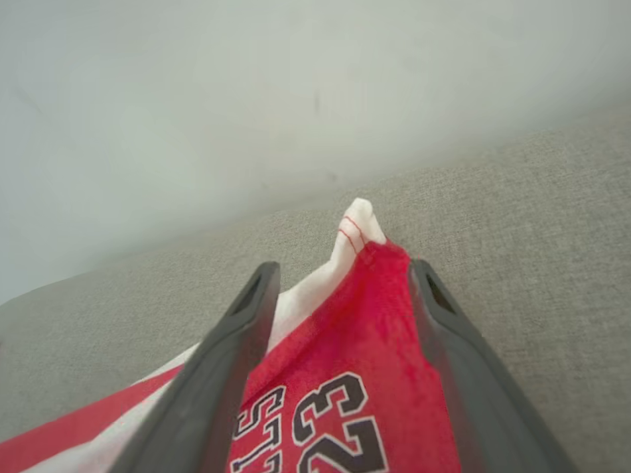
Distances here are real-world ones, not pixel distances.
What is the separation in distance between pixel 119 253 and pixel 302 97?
1.377 feet

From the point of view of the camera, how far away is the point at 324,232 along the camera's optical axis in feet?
0.707

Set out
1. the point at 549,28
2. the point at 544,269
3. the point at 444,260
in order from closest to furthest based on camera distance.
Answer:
the point at 544,269 < the point at 444,260 < the point at 549,28

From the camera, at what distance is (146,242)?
52.8cm

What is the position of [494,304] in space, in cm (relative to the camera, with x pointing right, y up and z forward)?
(6.6, -2.5, 11.2)

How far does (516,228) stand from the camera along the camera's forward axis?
0.414ft

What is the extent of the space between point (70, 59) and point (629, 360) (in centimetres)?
44.2

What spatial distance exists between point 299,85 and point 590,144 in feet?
0.803

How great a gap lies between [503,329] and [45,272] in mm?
784

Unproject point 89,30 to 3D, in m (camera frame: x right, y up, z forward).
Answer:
(-0.190, 0.174, 0.301)

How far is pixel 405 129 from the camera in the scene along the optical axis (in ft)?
1.068

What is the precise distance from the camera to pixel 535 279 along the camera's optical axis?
10.9 cm

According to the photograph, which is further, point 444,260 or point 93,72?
point 93,72

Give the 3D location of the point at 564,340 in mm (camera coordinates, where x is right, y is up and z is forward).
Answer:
(79, -33, 91)

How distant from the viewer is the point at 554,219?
11.9cm

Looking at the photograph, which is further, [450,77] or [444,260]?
[450,77]

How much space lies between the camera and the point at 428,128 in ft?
1.050

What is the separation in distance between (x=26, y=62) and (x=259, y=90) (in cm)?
21.9

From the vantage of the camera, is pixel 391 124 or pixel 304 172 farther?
pixel 304 172

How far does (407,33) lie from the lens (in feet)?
0.867

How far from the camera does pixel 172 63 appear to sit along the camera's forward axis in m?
0.314

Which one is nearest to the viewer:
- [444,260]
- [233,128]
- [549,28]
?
[444,260]

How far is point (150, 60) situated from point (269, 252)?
0.220 m
